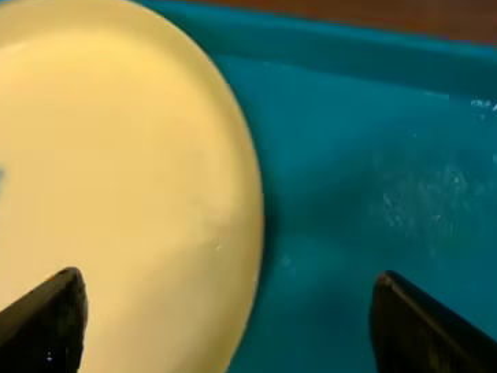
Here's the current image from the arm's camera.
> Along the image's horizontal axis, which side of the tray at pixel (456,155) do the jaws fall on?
Left
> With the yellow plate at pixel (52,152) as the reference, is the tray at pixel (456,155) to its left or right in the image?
Right
